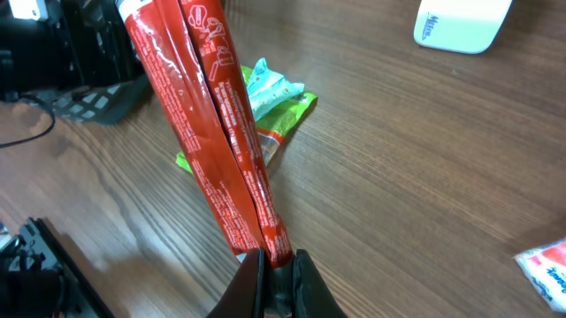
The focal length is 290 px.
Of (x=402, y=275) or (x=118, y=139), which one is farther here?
(x=118, y=139)

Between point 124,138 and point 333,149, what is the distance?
35.4 cm

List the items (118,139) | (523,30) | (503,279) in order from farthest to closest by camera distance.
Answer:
(118,139) > (523,30) > (503,279)

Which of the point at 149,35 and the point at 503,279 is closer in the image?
the point at 149,35

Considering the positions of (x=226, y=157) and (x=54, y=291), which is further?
(x=54, y=291)

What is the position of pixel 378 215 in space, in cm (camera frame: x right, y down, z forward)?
(11.2, 6.5, 32.8)

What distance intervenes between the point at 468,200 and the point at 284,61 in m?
0.307

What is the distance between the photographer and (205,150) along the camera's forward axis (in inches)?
3.53

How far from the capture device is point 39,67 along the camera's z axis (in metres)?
0.215

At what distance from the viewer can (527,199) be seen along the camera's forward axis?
292 millimetres

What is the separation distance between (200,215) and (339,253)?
19.2 cm

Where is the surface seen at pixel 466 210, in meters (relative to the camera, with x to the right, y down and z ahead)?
(0.199, 0.056, 0.304)

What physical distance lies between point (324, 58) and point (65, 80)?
0.316 m

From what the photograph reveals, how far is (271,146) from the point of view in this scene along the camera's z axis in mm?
375

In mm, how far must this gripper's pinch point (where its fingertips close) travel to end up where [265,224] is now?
15

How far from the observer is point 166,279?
1.241ft

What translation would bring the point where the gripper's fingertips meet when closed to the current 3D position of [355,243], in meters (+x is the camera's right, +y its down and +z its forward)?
(0.086, 0.062, 0.231)

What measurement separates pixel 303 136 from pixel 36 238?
1.438 feet

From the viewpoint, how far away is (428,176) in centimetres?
32.6

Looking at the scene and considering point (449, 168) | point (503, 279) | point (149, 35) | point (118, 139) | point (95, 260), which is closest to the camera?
point (149, 35)

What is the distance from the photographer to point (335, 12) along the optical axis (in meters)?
0.442

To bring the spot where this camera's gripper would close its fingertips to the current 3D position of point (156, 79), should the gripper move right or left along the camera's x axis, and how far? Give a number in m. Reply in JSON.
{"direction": "left", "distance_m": 0.036}

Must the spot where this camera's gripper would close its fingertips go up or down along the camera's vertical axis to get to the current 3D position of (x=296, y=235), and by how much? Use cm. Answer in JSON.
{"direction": "down", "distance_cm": 5.9}

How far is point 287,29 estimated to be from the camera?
0.458m

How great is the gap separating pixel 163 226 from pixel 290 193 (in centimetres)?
19.1

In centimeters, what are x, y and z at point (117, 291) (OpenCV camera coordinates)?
(-22.6, 18.6, 39.4)

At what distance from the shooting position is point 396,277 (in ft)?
0.992
